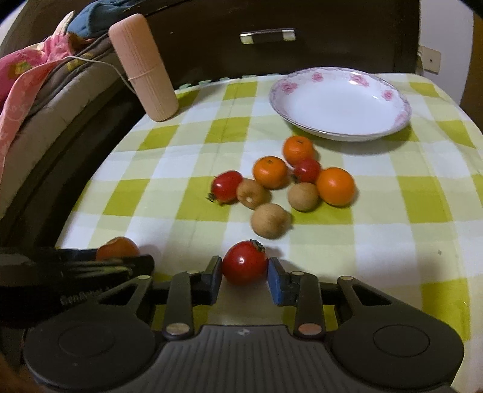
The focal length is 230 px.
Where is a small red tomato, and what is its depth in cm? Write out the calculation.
Pixel: (244, 266)
Edge pixels: (237, 242), (251, 282)
Size in the image = √((251 − 237)² + (282 − 242)²) = 42 px
Real size ≈ 2.6 cm
Distance = focal length × real size ÷ size in the image = 230 × 2.6 ÷ 42 = 14.2 cm
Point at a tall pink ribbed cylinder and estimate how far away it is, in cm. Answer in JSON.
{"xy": [145, 69], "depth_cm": 26.0}
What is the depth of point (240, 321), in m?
0.153
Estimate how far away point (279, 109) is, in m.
0.246
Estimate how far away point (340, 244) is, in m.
0.171
